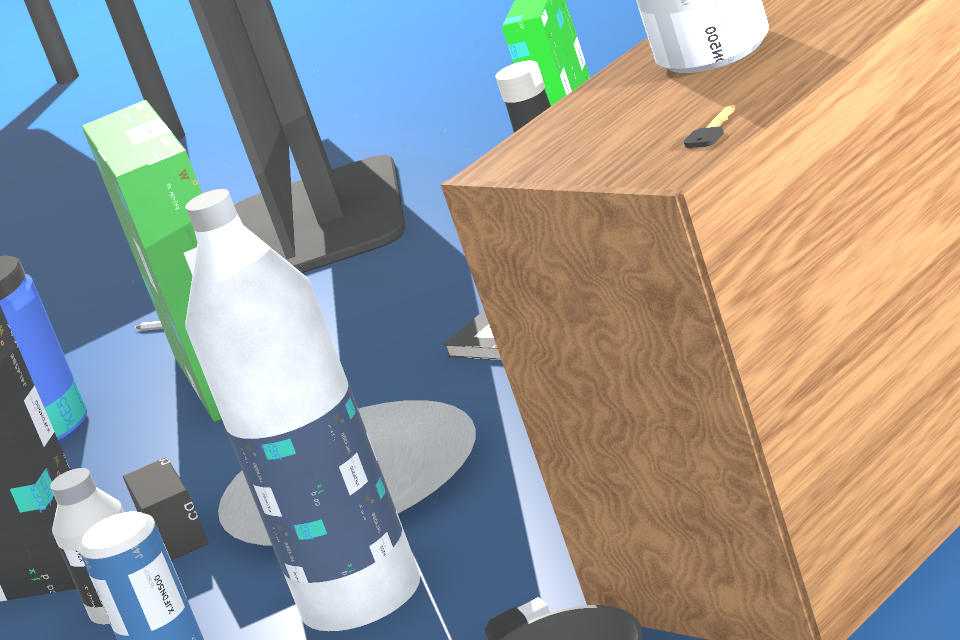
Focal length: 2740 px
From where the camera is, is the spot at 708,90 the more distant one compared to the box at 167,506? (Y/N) N.
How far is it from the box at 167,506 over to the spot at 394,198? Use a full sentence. As the crow flies, the box at 167,506 to the spot at 394,198 is 0.60 m.
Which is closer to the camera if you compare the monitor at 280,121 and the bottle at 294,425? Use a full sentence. Of the monitor at 280,121 and the bottle at 294,425, nearest the camera position is the bottle.
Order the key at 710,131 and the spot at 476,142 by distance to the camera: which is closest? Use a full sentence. Out of the key at 710,131 and the spot at 476,142, closest to the camera is the key at 710,131.
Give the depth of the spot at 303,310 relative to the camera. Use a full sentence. The camera sees the spot at 303,310 at a depth of 1.80 m.
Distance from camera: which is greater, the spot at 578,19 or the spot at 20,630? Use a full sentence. Of the spot at 578,19 and the spot at 20,630, the one farther from the camera is the spot at 578,19.
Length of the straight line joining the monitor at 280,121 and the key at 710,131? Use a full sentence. The distance of the monitor at 280,121 from the key at 710,131 is about 0.97 m.
